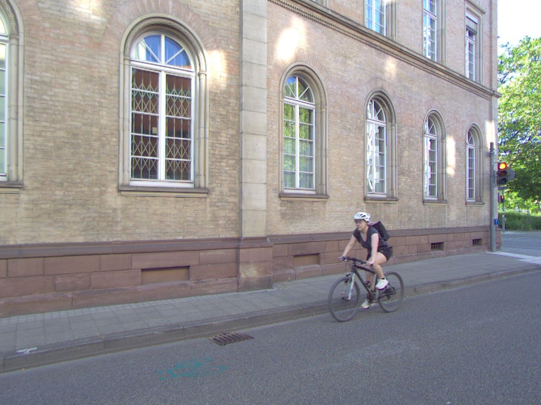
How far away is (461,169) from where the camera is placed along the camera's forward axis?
13803 mm

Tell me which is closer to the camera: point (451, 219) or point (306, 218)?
point (306, 218)

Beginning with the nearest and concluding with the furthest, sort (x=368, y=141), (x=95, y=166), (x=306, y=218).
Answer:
(x=95, y=166) < (x=306, y=218) < (x=368, y=141)

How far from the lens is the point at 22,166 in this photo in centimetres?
506

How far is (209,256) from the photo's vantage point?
6.54 m

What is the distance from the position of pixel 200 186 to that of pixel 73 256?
2319 mm

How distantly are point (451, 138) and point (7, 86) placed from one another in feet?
42.4

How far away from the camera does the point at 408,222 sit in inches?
450

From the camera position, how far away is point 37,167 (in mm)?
5167

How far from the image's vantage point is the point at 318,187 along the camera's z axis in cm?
890

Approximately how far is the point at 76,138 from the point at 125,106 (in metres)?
0.93

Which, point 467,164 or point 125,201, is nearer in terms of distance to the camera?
point 125,201

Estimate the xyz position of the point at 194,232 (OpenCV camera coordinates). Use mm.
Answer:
(-1345, 503, 6457)

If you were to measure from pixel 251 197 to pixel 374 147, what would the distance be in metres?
5.51

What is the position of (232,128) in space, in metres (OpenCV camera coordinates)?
(-0.71, -1.34, 6.92)

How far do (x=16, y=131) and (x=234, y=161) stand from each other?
138 inches

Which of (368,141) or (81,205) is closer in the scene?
(81,205)

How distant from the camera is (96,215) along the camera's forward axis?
562 cm

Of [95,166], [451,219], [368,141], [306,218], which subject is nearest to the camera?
[95,166]

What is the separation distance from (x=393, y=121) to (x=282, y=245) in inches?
214

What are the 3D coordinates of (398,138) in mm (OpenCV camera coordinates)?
(3672, -1775, 11043)

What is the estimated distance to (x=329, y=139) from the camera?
9.01 metres

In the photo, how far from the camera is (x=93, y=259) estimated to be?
550 cm
